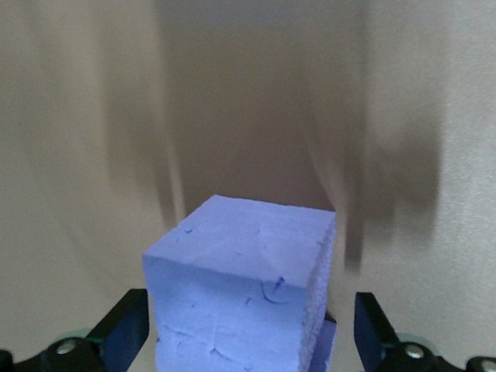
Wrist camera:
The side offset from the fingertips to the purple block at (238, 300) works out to 0.002 metres to the left.
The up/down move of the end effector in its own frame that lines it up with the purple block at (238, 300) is 0.024 metres up.
